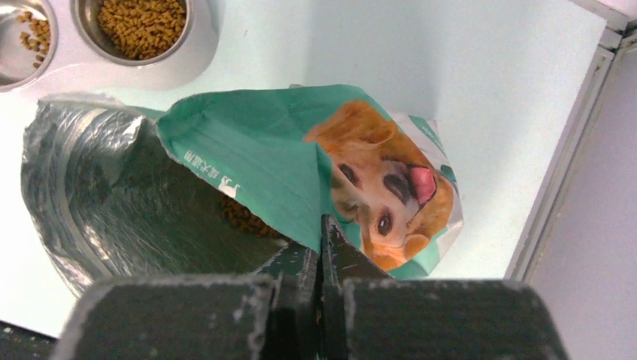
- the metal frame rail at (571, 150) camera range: 489 millimetres
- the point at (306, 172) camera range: 128 millimetres
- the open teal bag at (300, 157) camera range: 133 millimetres
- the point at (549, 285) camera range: 482 millimetres
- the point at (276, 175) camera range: 119 millimetres
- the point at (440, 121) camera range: 455 millimetres
